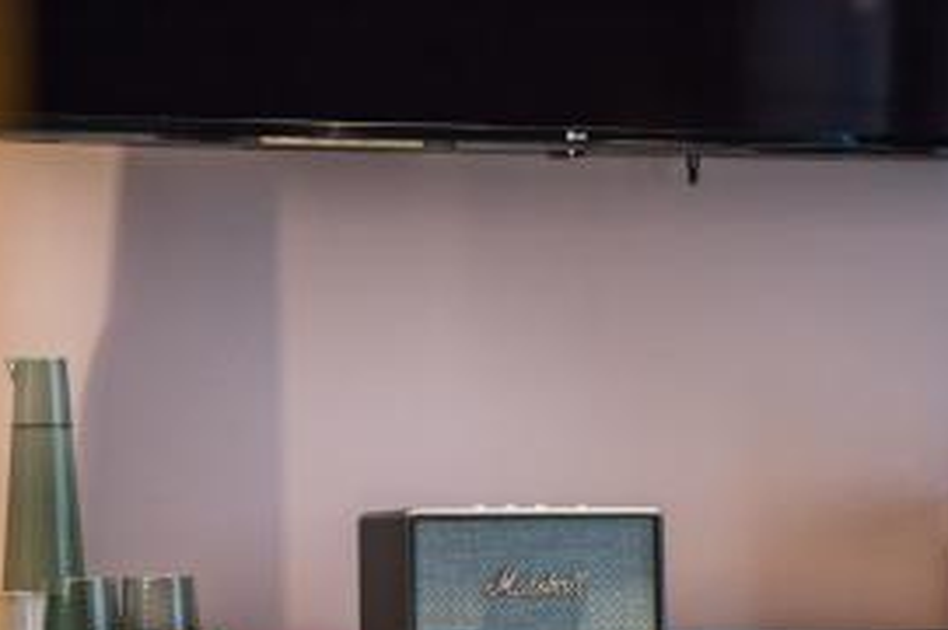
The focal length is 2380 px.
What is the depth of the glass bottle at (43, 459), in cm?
270.7
